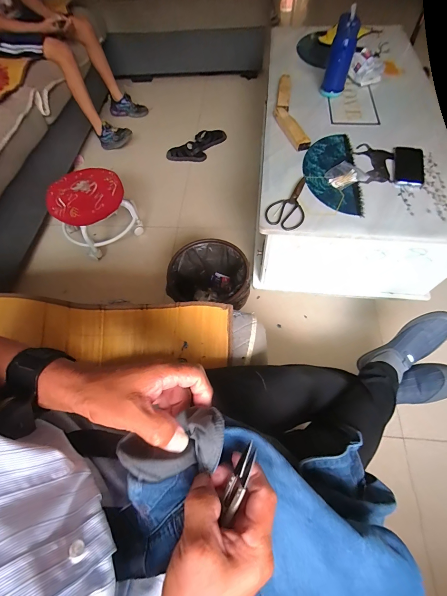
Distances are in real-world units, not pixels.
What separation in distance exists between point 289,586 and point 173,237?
1132 mm

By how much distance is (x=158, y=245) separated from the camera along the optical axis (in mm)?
1209

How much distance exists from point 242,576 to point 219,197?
147.6 centimetres

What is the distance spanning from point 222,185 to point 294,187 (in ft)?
2.743

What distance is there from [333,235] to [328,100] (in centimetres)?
64.3

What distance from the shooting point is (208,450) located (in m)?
0.261

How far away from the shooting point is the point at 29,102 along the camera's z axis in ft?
3.349

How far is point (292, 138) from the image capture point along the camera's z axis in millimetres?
834

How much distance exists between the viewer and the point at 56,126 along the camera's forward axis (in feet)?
4.504

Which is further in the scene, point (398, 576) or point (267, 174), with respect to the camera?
point (267, 174)

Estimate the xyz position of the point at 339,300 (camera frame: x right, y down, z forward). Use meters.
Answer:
(0.436, 0.010, 1.000)

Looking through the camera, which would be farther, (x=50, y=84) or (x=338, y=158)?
(x=50, y=84)

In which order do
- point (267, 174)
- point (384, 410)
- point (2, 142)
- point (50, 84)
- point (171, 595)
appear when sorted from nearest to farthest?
point (171, 595), point (384, 410), point (267, 174), point (2, 142), point (50, 84)

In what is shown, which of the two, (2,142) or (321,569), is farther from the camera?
(2,142)

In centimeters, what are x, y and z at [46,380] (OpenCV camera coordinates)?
(-17.8, 8.3, 26.8)

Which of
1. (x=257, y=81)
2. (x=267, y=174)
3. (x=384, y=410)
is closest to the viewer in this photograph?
(x=384, y=410)

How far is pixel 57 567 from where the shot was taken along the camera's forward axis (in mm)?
200

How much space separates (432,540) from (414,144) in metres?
1.137

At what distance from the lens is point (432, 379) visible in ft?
2.180

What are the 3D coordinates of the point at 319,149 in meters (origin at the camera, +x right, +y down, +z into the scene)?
(0.302, -0.467, 0.838)

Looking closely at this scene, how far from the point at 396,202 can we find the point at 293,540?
77.7cm

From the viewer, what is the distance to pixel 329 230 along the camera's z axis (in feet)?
2.228

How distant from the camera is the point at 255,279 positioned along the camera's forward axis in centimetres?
98.4
